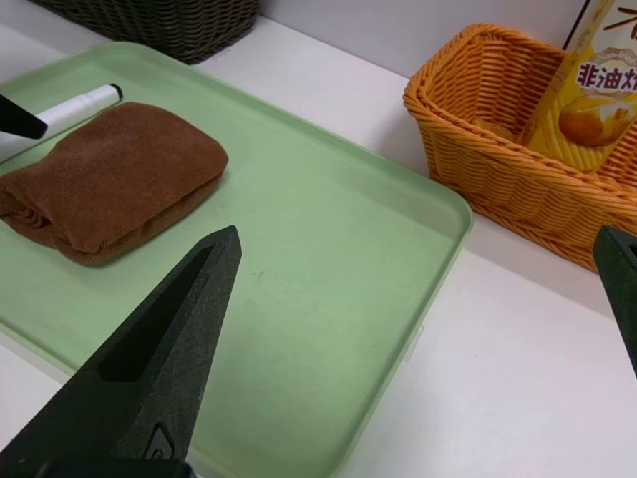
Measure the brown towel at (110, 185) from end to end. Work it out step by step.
Real span ≈ 12.5 cm
Opposite edges: (28, 237), (199, 130)
Apparent span = √((199 − 28)² + (237 − 130)²) = 202 px
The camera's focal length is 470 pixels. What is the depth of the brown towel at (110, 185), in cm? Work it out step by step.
Distance from the camera = focal length × real span / apparent span = 470 × 12.5 / 202 = 29.1 cm
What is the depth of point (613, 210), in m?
0.295
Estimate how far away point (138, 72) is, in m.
0.430
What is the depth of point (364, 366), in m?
0.280
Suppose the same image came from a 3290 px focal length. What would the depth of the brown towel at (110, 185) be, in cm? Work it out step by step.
Distance from the camera = focal length × real span / apparent span = 3290 × 12.5 / 202 = 203.6 cm
